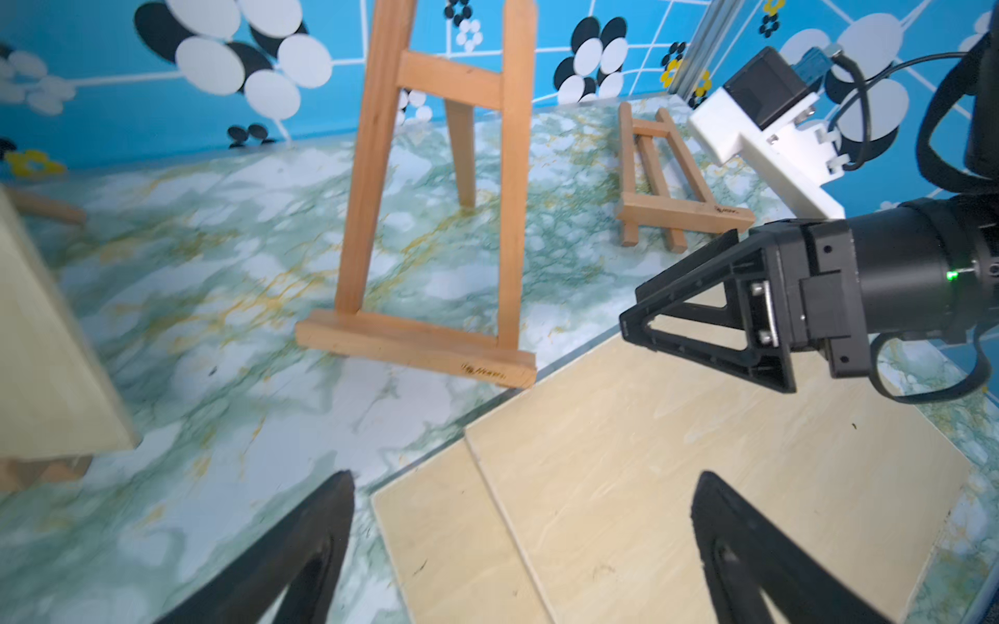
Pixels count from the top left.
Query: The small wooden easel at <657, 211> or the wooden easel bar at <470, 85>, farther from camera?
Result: small wooden easel
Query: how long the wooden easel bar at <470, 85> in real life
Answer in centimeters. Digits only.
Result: 6.5
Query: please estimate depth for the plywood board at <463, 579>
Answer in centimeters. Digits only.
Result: 25.2
